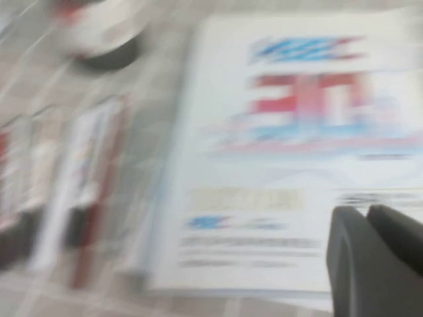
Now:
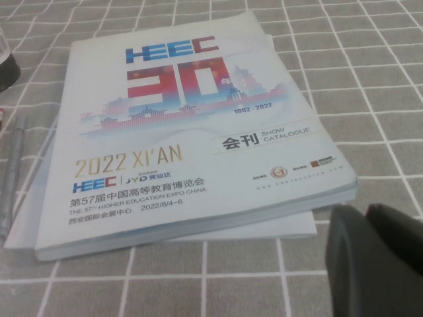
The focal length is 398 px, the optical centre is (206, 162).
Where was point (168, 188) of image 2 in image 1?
[284, 245]
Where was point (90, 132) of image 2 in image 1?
[208, 155]
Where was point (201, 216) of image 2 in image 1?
[316, 289]
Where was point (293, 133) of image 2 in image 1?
out of view
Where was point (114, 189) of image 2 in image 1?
[229, 233]
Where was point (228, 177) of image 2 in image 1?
hidden
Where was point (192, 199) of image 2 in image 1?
[307, 265]
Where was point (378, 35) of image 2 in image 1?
out of view
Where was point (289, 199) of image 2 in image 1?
hidden
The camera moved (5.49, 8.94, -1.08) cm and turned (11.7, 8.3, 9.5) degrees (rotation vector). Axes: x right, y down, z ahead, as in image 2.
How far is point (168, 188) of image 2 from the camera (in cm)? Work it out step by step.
Same point in image 1: (284, 245)
Lens distortion: small
Without the rotation = (284, 245) rotated by (-11.7, -8.3, -9.5) degrees = (248, 322)
Parallax in y = 322 − 188 = 134 px
Pixels from centre = 322 − 162 = 160 px
Depth = (focal length × move down − pixels from centre × move ahead) ÷ parallax = (398 × 8.94 − 160 × (-1.08)) ÷ 134 = (3558.12 − (-172.8)) ÷ 134 = 3730.92 ÷ 134 = 27.8 cm
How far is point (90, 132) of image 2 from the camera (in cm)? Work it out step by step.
Same point in image 1: (208, 155)
Lens distortion: small
Without the rotation = (208, 155) rotated by (-11.7, -8.3, -9.5) degrees = (155, 242)
Parallax in y = 242 − 132 = 110 px
Pixels from centre = 242 − 162 = 80 px
Depth = (focal length × move down − pixels from centre × move ahead) ÷ parallax = (398 × 8.94 − 80 × (-1.08)) ÷ 110 = (3558.12 − (-86.4)) ÷ 110 = 3644.52 ÷ 110 = 33.1 cm
